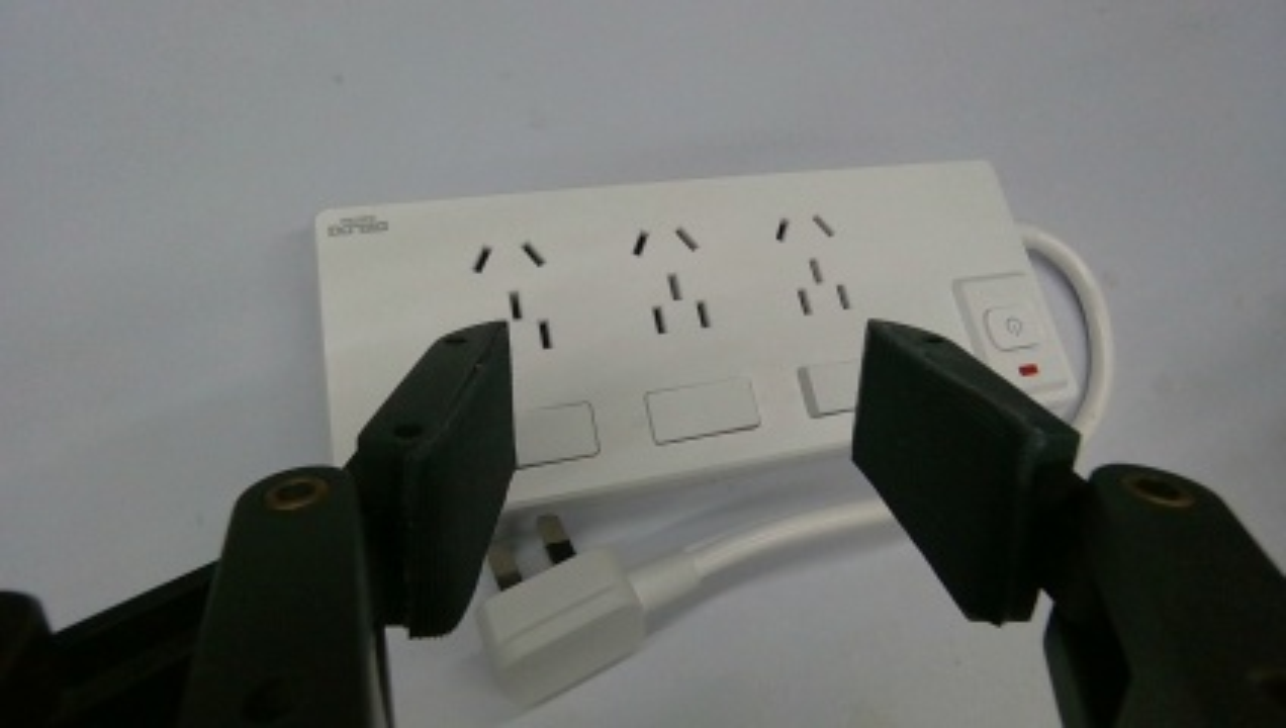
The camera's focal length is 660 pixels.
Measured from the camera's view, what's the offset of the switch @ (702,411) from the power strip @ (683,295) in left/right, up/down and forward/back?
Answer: 0.4 cm to the right, 3.1 cm down, 0.9 cm back
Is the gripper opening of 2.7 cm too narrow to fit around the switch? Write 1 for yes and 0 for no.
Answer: 0
